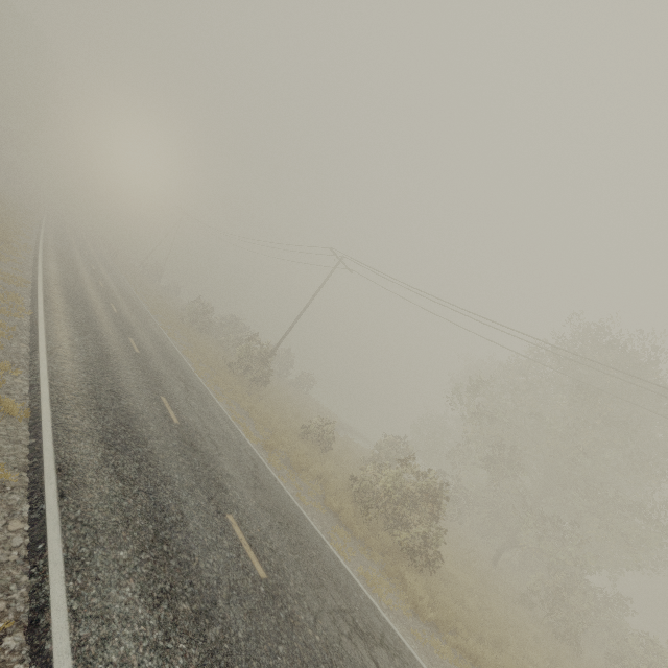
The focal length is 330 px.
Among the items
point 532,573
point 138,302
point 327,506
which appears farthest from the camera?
point 138,302

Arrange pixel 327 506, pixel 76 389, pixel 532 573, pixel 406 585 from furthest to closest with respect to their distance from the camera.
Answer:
1. pixel 532 573
2. pixel 327 506
3. pixel 406 585
4. pixel 76 389

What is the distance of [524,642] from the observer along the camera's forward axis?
12.3 metres

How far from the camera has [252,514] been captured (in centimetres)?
871

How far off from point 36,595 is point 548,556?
19581 millimetres

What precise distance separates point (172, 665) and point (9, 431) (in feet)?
17.6

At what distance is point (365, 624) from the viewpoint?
7570 mm

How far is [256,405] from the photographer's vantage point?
1948 centimetres

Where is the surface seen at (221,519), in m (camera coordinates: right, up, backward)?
(-2.59, -4.27, -7.70)

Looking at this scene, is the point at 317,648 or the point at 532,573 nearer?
the point at 317,648

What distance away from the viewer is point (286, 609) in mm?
6406

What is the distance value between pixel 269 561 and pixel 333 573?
222 centimetres

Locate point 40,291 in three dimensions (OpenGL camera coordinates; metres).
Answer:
(-12.85, 1.85, -14.61)

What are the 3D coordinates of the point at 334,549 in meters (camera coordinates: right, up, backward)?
(0.02, -6.62, -10.27)

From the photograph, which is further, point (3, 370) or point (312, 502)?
point (312, 502)

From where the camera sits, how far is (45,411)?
7.51 m

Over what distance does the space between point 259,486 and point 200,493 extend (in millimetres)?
2659

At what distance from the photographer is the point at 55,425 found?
23.9ft

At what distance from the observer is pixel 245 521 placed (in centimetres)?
822

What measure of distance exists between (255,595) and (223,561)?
2.85ft

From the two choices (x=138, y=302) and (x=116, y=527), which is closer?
(x=116, y=527)

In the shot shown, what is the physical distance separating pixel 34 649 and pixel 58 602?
0.52 metres

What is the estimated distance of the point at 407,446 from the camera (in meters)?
22.6
